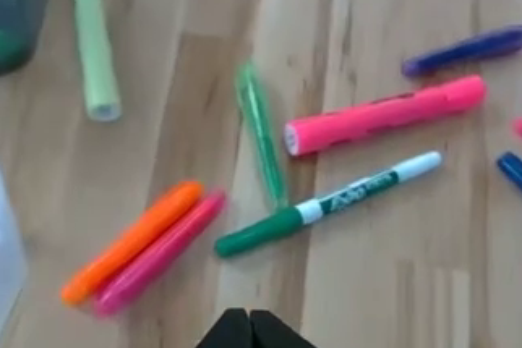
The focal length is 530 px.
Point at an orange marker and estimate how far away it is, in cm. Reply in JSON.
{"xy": [180, 196], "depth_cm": 26.9}
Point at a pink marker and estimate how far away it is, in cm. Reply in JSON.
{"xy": [148, 266], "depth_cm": 25.7}
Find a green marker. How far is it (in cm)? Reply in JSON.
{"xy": [295, 217], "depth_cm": 26.9}
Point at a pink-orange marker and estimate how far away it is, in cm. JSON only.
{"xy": [321, 131], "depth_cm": 27.9}
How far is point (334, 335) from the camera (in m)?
0.263
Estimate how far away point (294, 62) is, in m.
0.308
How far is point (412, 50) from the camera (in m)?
0.317
